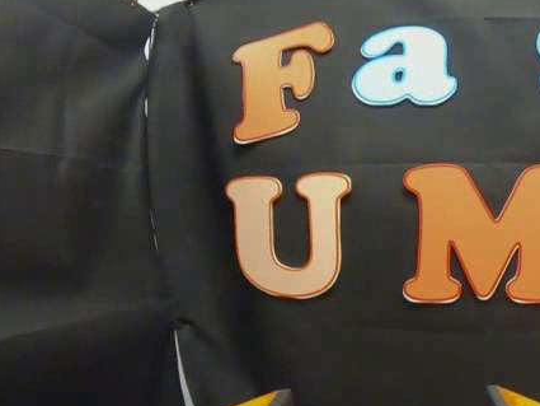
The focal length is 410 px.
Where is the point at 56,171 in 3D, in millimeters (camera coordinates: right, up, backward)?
(-460, 79, -778)

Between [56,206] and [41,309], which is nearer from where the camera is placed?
[41,309]

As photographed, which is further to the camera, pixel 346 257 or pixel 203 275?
pixel 203 275

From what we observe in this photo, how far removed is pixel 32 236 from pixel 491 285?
0.894 metres

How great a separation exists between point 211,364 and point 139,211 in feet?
1.561

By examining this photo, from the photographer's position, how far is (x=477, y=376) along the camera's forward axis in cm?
66.8

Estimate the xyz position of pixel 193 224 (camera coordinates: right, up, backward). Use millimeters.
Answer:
(-194, -59, -1009)

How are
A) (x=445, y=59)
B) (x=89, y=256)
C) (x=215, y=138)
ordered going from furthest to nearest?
(x=215, y=138), (x=89, y=256), (x=445, y=59)

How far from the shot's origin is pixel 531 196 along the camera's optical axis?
64.8 centimetres

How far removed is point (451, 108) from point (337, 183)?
295mm

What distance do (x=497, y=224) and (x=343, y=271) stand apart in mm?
330

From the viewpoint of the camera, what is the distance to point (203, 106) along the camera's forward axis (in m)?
1.016

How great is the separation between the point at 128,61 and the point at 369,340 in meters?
1.000

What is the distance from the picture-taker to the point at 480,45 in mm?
723

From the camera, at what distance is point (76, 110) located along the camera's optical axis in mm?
847

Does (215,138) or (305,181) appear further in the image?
(215,138)

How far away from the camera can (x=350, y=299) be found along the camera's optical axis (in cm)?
80.4

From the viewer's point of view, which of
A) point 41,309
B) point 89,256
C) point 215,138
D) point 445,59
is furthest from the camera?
point 215,138

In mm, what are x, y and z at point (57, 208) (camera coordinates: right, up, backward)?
(-451, -5, -771)

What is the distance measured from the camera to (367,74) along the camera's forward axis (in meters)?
0.827

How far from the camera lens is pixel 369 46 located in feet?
2.735

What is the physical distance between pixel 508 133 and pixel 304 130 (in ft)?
1.420

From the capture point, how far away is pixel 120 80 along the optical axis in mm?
988
